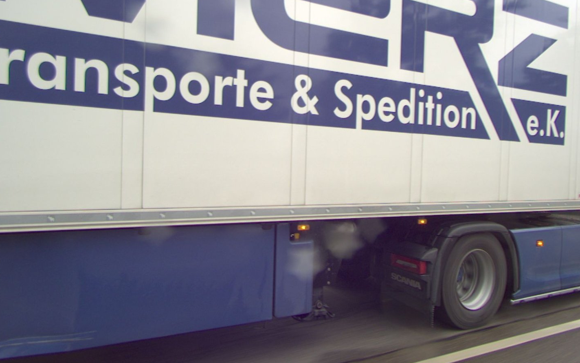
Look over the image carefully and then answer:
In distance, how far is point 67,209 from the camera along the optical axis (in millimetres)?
2240

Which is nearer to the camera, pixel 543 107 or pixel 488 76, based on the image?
pixel 488 76

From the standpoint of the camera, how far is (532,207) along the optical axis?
174 inches

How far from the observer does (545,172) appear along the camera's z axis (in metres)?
4.54

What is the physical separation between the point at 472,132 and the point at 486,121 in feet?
0.75

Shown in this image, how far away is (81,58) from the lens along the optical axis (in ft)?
7.53

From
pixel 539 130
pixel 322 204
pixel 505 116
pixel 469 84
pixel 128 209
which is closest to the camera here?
pixel 128 209

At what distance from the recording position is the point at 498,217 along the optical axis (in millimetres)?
4288

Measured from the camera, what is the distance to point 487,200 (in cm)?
408

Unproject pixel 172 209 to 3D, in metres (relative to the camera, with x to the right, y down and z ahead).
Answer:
(-0.76, 0.17, 2.58)

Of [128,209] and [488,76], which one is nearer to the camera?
[128,209]

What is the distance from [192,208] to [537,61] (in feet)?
13.0

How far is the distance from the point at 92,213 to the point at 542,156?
4502 mm

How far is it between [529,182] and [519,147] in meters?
0.40

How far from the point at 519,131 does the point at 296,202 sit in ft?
9.02

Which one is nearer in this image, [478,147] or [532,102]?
[478,147]

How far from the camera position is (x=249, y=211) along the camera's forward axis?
287 centimetres

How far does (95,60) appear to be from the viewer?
2341mm

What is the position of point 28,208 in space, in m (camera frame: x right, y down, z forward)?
(-1.44, 0.14, 2.14)

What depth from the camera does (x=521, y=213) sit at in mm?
4447

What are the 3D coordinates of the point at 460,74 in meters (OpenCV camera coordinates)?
(1.60, -0.96, 3.84)

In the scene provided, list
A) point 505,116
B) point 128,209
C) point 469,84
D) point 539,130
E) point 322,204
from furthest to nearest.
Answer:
1. point 539,130
2. point 505,116
3. point 469,84
4. point 322,204
5. point 128,209

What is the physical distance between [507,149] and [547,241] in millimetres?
1227
